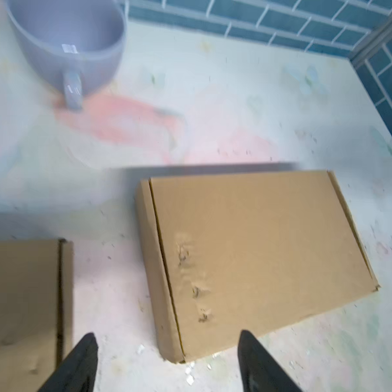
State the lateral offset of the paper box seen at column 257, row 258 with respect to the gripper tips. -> 10.2 cm right
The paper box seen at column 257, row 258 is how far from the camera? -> 23.8 cm
